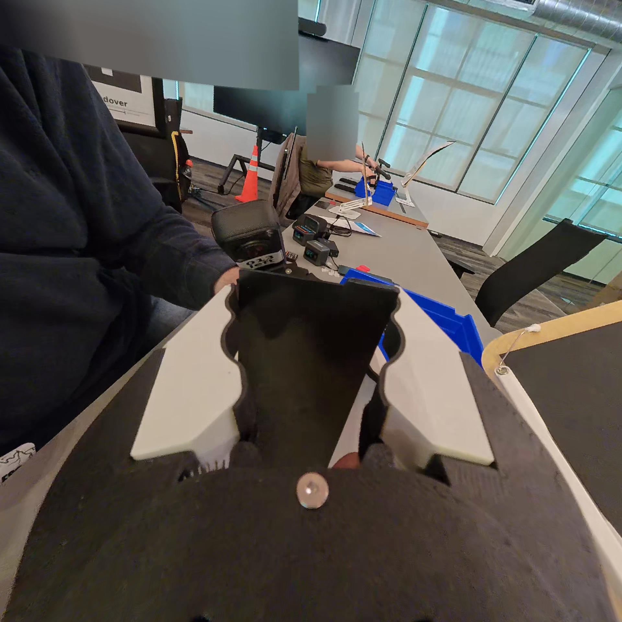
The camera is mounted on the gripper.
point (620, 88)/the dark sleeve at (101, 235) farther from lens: Point (620, 88)
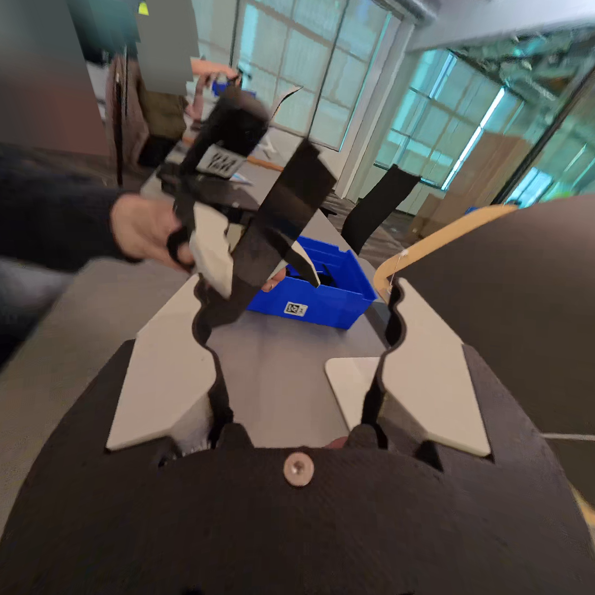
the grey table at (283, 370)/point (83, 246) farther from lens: The grey table at (283, 370)
